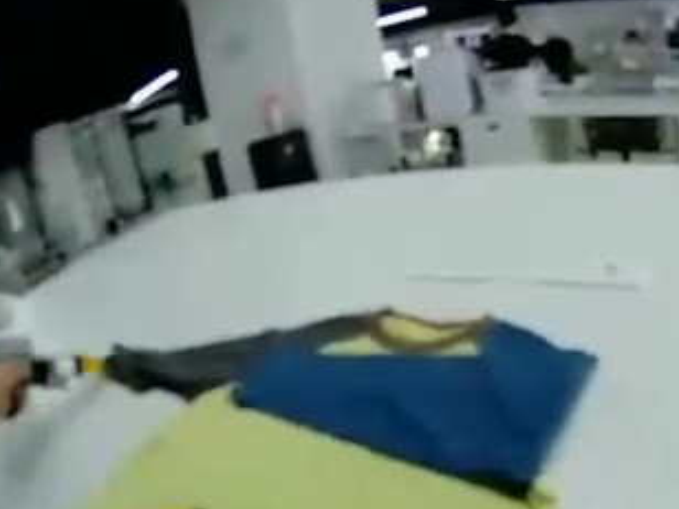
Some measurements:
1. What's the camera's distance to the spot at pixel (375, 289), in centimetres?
59.0 centimetres
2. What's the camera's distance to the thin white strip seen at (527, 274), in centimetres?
51.0 centimetres
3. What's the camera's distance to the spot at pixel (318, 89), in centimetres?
286.1 centimetres
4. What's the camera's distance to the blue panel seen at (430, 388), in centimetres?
36.0 centimetres
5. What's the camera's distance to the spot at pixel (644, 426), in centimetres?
24.9 centimetres
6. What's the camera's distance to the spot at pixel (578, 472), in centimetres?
23.8 centimetres
